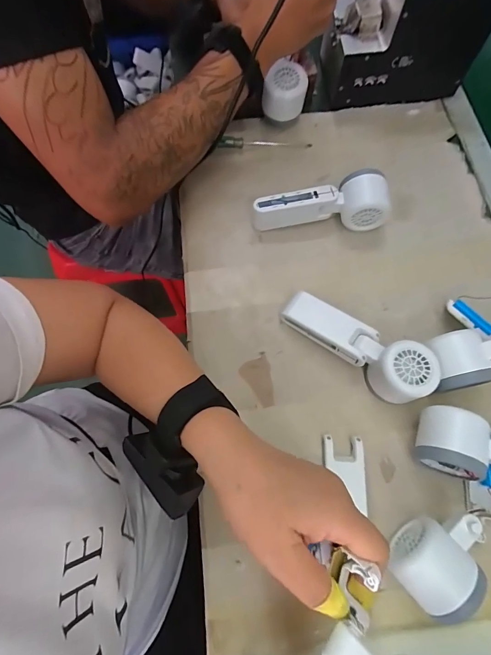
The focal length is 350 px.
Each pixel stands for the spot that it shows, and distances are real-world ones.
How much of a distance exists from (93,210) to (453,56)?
0.49 m

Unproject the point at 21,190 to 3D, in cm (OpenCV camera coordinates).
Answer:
(-34.4, -21.0, 51.9)

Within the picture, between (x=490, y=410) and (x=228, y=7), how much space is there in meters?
0.60

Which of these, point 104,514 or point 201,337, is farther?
point 201,337

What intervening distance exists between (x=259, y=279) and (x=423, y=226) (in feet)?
0.75

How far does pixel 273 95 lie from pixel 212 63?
0.323ft

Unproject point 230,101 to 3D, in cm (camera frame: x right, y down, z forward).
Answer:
(-1.7, -25.2, 38.0)

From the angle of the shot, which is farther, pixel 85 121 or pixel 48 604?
pixel 85 121

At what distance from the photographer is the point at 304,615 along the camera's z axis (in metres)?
0.32

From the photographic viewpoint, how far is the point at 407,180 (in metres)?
0.47

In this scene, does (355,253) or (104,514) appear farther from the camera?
(355,253)

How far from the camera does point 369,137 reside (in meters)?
0.49

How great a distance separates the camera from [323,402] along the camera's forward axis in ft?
1.25

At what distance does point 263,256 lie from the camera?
1.440 ft

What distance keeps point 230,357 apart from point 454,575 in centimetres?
26.8

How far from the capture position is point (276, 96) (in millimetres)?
430

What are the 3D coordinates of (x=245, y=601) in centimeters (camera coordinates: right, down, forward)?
(0.0, 25.1, 32.6)

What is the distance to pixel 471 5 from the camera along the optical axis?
38.9 centimetres

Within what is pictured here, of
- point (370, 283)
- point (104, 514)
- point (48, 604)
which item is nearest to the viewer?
point (48, 604)

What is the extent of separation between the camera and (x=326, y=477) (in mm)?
232

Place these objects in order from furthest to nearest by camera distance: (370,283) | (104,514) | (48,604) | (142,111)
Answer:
(370,283), (142,111), (104,514), (48,604)

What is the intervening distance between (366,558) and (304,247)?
33.3 cm

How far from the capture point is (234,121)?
1.633ft
